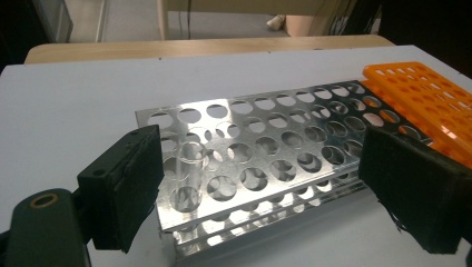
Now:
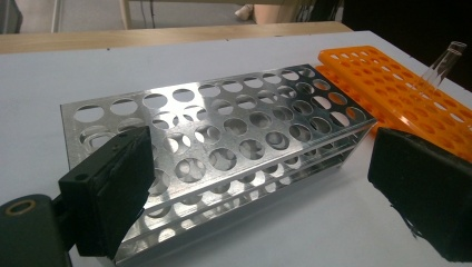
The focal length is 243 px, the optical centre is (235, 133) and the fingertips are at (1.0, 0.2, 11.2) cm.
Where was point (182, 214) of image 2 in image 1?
[209, 230]
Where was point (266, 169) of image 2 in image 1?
[296, 191]
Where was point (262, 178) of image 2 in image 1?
[290, 199]
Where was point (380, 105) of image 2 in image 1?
[430, 123]
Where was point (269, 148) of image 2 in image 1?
[301, 170]
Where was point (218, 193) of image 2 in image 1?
[248, 210]
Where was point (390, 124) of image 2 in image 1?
[440, 143]
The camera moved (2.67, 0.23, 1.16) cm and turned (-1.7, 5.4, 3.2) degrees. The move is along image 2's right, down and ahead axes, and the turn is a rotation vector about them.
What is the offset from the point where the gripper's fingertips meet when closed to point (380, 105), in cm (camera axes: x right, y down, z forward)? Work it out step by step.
Match in image 1: (430, 123)
Lens distortion: small, but there's too little parallax to triangulate reliably
Estimated depth ≈ 29.5 cm
Right of the camera = (x − centre x) × depth / focal length = (380 − 235) × 29.5 / 243 = 17.6 cm
Down from the camera = (y − centre y) × depth / focal length = (105 − 133) × 29.5 / 243 = -3.4 cm
From the fingertips = (right, down, depth) − fingertips = (17.6, -3.4, 29.5) − (1.0, 0.2, 11.2) = (16.6, -3.6, 18.3) cm
Between the fingers? no
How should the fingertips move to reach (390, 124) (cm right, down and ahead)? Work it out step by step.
Match in image 1: (440, 143)
Lens distortion: small, but there's too little parallax to triangulate reliably
Estimated depth ≈ 29.7 cm
Right of the camera ≈ 19.1 cm
Down from the camera ≈ -1.2 cm
From the fingertips = (right, down, depth) − fingertips = (19.1, -1.2, 29.7) − (1.0, 0.2, 11.2) = (18.1, -1.4, 18.5) cm
Between the fingers? no
